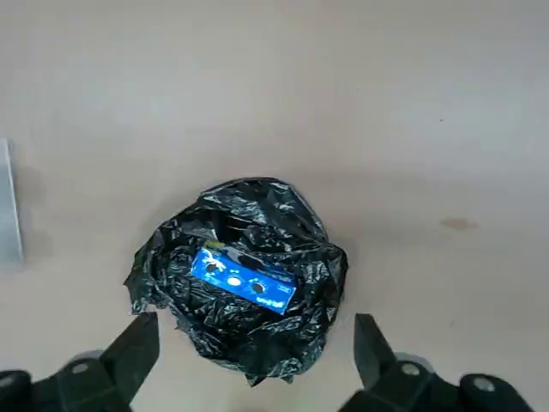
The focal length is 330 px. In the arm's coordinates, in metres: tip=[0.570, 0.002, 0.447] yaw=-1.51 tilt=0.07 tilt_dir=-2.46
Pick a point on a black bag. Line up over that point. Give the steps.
Black bag: at (258, 216)
Going straight down, the gripper lands at: (264, 198)
Offset right in the picture ≈ -0.008 m
Offset up in the picture ≈ -0.024 m
Picture right, in the arm's axes = (cos(yaw), sin(yaw)) = (cos(-1.51), sin(-1.51)) = (0.061, -0.998)
Picture up, in the arm's axes = (-sin(yaw), cos(yaw)) = (0.998, 0.061)
Move = offset right * picture right + offset up * picture up = -0.008 * (0.061, -0.998) + (-0.024) * (0.998, 0.061) = (-0.024, 0.007) m
New position = tip + move = (0.570, 0.002) + (-0.024, 0.007) = (0.546, 0.009) m
Length of the move = sqrt((-0.024)^2 + 0.007^2) = 0.025 m
Lined up before the move (within 0.02 m)? 0.025 >= 0.02, so no
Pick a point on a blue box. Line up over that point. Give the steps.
Blue box: at (214, 266)
Going straight down, the gripper lands at: (264, 198)
Offset right in the picture ≈ -0.084 m
Offset up in the picture ≈ -0.116 m
Picture right, in the arm's axes = (cos(yaw), sin(yaw)) = (cos(-1.51), sin(-1.51)) = (0.061, -0.998)
Picture up, in the arm's axes = (-sin(yaw), cos(yaw)) = (0.998, 0.061)
Move = offset right * picture right + offset up * picture up = -0.084 * (0.061, -0.998) + (-0.116) * (0.998, 0.061) = (-0.121, 0.077) m
New position = tip + move = (0.570, 0.002) + (-0.121, 0.077) = (0.449, 0.079) m
Length of the move = sqrt((-0.121)^2 + 0.077^2) = 0.143 m
Lined up before the move (within 0.02 m)? 0.143 >= 0.02, so no
